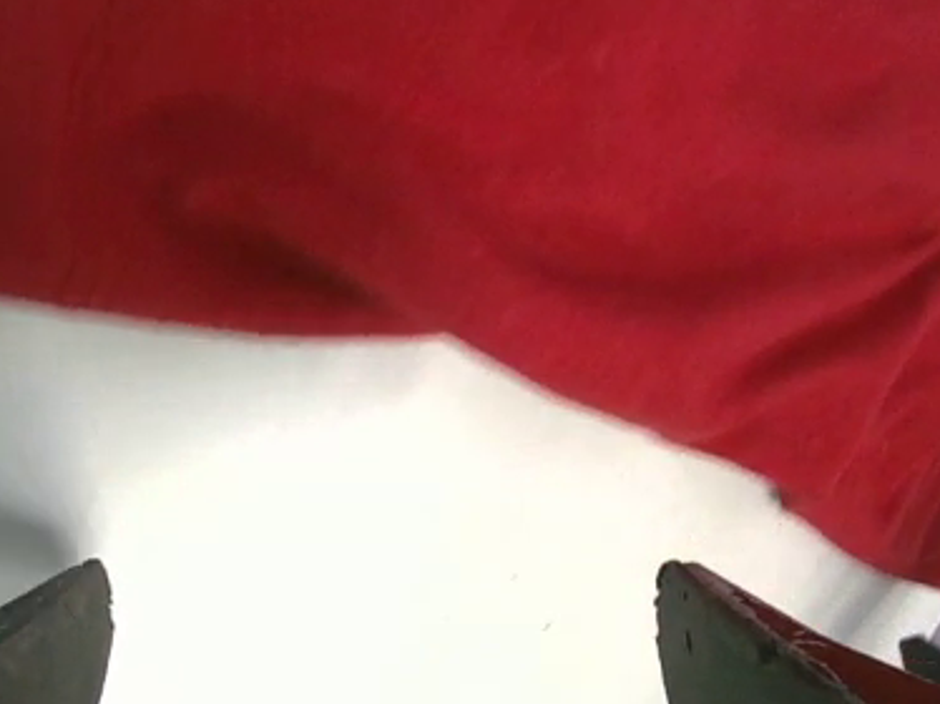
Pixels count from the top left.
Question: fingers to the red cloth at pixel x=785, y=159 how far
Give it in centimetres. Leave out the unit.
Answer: 13.9

